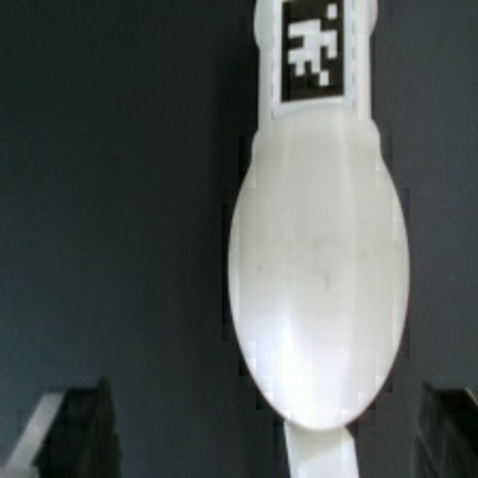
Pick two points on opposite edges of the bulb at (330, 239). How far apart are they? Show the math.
Physical size ~ 5.3 cm
Edge pixels: (231, 239), (406, 239)
Size in the image = 406 - 231 = 175 px
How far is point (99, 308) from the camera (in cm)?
14.7
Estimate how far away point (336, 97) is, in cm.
10.4
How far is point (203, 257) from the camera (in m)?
0.149
